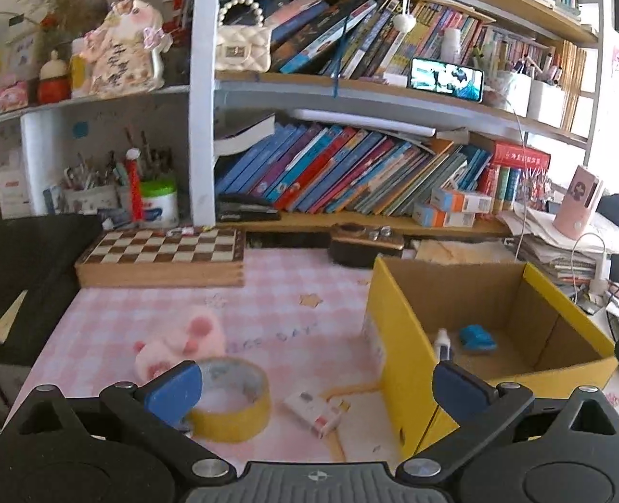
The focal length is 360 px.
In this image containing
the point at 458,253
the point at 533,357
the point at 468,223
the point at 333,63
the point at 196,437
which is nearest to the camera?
the point at 196,437

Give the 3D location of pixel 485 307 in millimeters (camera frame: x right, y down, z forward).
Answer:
(249, 76, 460)

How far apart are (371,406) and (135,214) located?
53.7cm

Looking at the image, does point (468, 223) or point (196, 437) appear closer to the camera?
point (196, 437)

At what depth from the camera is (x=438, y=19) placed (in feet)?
2.021

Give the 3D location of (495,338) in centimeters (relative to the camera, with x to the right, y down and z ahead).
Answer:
(27.0, 12.2, 46.3)

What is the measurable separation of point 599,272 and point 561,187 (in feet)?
1.043

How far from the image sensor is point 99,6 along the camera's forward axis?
21.43 inches

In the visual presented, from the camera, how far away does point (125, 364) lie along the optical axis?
373mm

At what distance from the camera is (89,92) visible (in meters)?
0.493

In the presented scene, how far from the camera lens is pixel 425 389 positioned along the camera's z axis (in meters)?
0.261

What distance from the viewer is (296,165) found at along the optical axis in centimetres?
71.7

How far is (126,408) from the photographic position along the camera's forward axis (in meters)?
0.077

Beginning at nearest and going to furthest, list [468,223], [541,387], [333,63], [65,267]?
1. [541,387]
2. [65,267]
3. [333,63]
4. [468,223]

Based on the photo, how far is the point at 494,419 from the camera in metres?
0.070

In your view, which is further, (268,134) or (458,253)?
(458,253)

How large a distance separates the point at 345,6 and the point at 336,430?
2.259 feet

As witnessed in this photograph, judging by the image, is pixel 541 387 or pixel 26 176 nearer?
pixel 541 387

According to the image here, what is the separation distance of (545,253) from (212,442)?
2.260ft

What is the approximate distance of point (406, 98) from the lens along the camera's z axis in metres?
0.718

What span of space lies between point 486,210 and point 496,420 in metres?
0.805

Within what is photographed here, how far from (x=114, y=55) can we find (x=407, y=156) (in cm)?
61.5

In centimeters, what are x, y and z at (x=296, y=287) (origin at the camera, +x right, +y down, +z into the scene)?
(-2.0, 5.6, 56.4)
